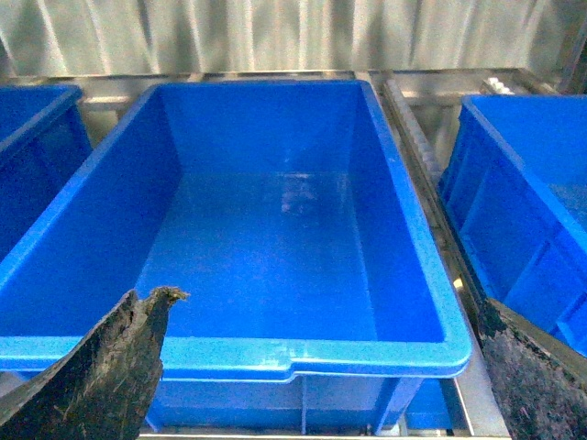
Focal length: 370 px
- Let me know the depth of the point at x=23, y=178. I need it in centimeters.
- roughly 48.6 centimeters
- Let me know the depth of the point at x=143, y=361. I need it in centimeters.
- roughly 8.6 centimeters
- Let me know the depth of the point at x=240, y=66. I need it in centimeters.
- roughly 111.4 centimeters
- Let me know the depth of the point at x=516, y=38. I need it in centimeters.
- roughly 99.9 centimeters
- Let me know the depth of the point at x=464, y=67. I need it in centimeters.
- roughly 105.7 centimeters
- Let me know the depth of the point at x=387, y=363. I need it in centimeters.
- roughly 22.6 centimeters
